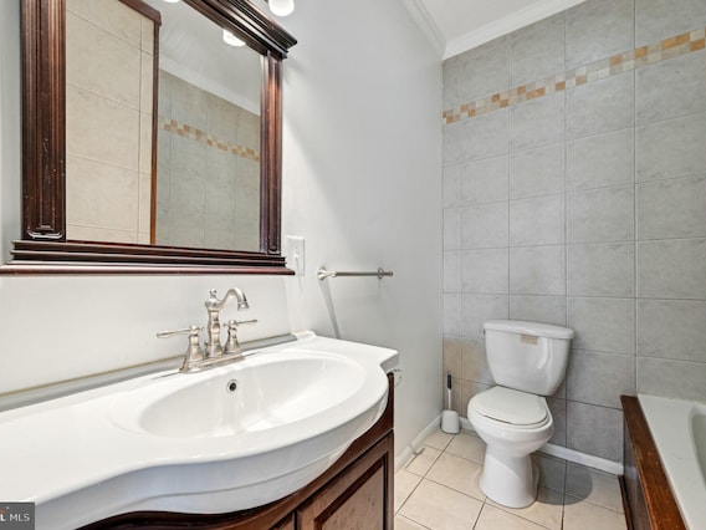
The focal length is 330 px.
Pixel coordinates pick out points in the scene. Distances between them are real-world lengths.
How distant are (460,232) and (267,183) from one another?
4.85 feet

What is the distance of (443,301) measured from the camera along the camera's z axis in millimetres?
2252

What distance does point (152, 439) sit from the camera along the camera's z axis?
47cm

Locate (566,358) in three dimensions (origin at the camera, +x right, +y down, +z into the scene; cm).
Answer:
(108, 48, 171)

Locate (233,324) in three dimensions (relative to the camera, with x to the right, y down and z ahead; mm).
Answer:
(-322, 158, 885)

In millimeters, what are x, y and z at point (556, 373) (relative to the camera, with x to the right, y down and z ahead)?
(1032, 553, 1714)

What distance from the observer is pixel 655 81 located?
1667 mm

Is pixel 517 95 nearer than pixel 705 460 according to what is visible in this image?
No

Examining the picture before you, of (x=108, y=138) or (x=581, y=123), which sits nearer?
(x=108, y=138)

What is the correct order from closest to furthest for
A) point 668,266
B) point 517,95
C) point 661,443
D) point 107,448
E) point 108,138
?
point 107,448, point 108,138, point 661,443, point 668,266, point 517,95

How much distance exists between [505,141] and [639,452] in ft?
5.44

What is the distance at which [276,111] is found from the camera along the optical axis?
3.66 ft

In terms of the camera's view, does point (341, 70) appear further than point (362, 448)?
Yes

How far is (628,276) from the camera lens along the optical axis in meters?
1.71

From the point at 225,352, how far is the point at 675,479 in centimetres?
139

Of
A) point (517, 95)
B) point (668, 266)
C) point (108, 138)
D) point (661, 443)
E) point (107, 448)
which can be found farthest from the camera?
point (517, 95)

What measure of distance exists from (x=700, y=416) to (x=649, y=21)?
74.1 inches

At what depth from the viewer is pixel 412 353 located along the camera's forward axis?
1882 mm

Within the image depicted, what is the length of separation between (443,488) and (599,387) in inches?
38.3

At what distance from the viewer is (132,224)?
0.79 metres

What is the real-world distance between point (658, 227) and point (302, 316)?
1749mm

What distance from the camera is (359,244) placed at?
4.95 ft

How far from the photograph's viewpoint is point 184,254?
34.6 inches
